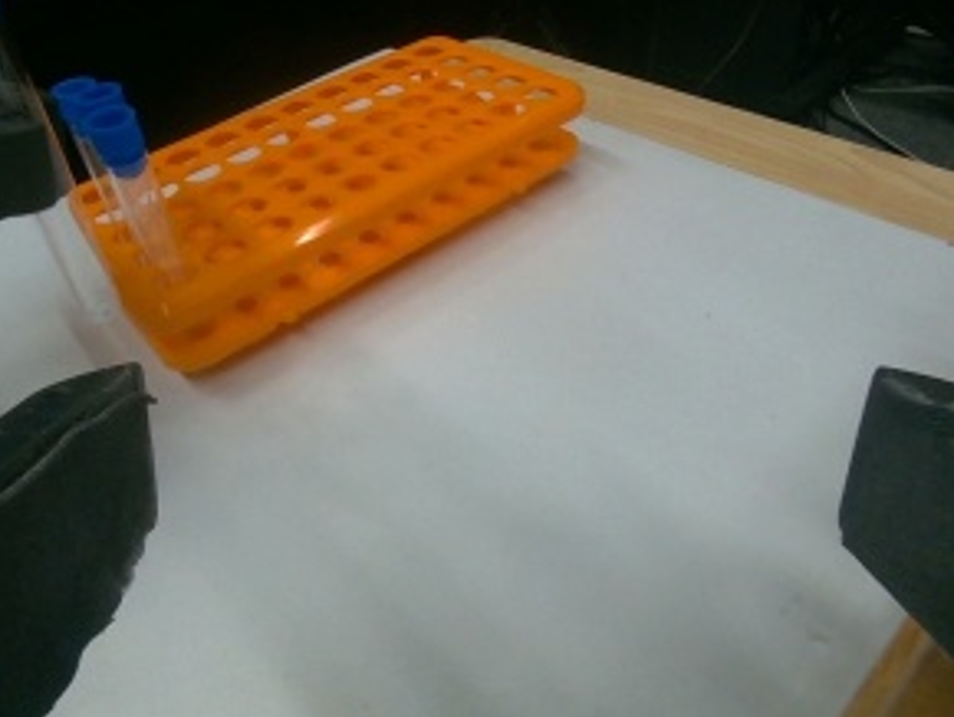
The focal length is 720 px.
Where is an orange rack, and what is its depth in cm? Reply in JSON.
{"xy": [333, 179], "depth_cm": 31.8}
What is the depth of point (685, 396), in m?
0.269
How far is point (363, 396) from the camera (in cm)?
28.9
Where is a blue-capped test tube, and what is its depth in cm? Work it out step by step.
Pixel: (113, 123)
Endpoints: (103, 107), (177, 275)
Size in the image = √((177 - 103)² + (275 - 107)²) = 184 px
True size ≈ 6.5 cm
Depth = focal length · true size / size in the image = 720 · 6.5 / 184 = 25.4 cm
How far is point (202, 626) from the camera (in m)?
0.224
